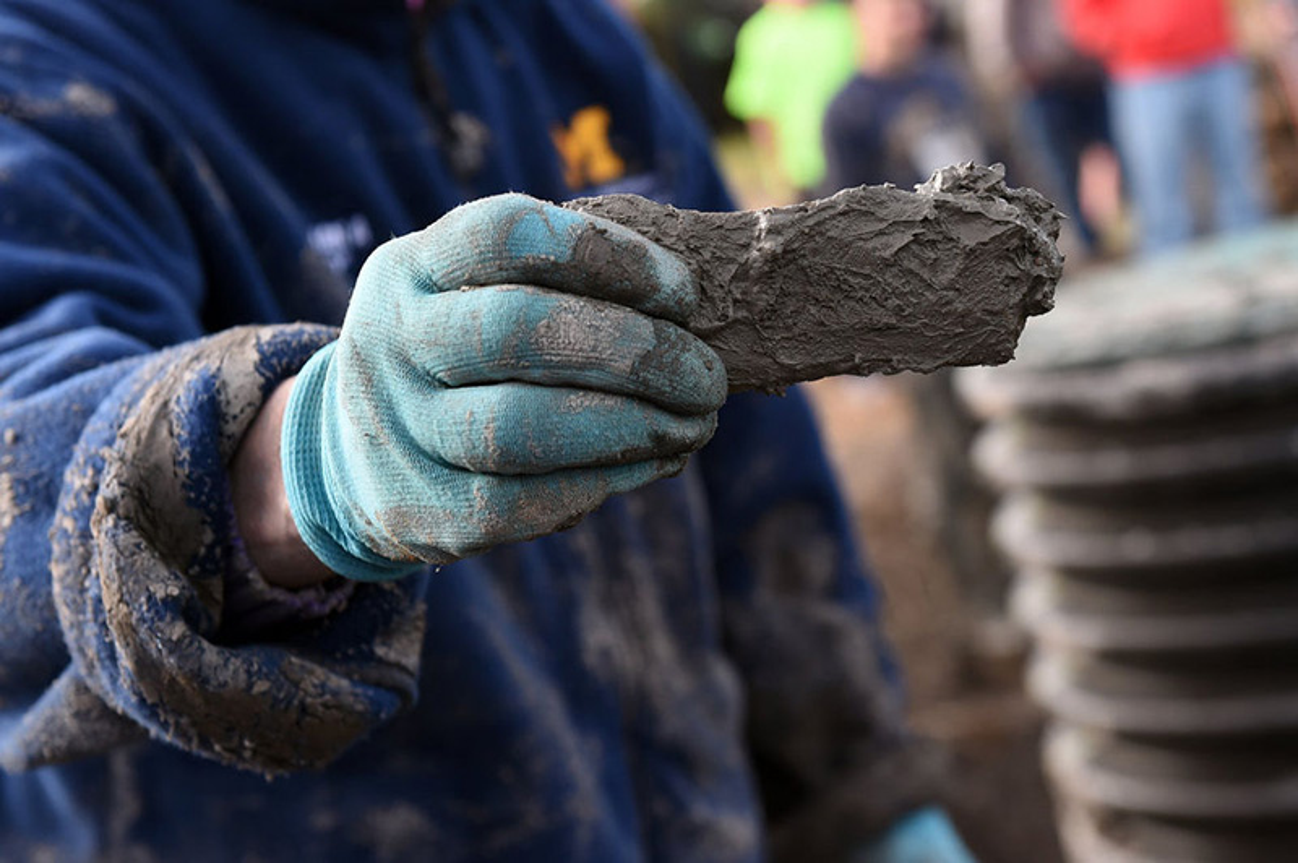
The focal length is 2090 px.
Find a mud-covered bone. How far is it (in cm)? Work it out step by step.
Position in the image: (862, 276)
Edges: (575, 208), (1061, 266)
Size in the image = sqrt((1061 - 575)^2 + (266 - 208)^2) = 489 px
Physical size: about 17.0 cm
Depth = focal length * physical size / size in the image = 2090 * 17.0 / 489 = 72.7 cm
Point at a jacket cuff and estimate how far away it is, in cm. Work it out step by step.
Position in the image: (184, 566)
Edges: (132, 378), (284, 771)
Size in the image = sqrt((284 - 132)^2 + (771 - 378)^2) = 421 px
Physical size: about 14.0 cm
Depth = focal length * physical size / size in the image = 2090 * 14.0 / 421 = 69.5 cm
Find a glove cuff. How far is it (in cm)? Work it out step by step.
Position in the image: (318, 480)
Edges: (299, 372), (349, 578)
Size in the image = sqrt((349 - 299)^2 + (578 - 372)^2) = 212 px
Physical size: about 7.0 cm
Depth = focal length * physical size / size in the image = 2090 * 7.0 / 212 = 69.0 cm
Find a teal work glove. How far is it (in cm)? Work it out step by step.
Position in the image: (495, 386)
Edges: (291, 500), (690, 279)
Size in the image = sqrt((690 - 291)^2 + (500 - 279)^2) = 456 px
Physical size: about 14.3 cm
Depth = focal length * physical size / size in the image = 2090 * 14.3 / 456 = 65.5 cm
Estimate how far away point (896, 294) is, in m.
0.725
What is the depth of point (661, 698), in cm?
97.4
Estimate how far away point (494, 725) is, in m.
0.878
